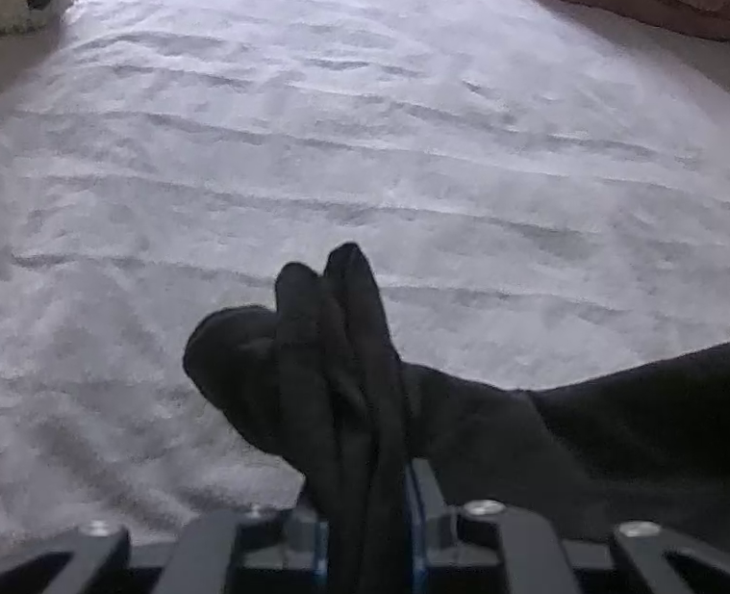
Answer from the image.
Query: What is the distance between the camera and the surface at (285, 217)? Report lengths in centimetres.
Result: 31.1 centimetres
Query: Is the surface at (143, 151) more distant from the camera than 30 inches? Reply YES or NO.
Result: NO
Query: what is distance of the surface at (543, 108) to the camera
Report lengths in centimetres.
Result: 49.3 centimetres
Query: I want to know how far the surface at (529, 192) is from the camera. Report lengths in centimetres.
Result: 38.7 centimetres
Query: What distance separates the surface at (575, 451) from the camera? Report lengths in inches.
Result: 7.7 inches
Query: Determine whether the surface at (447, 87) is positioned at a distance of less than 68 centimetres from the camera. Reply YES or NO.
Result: YES
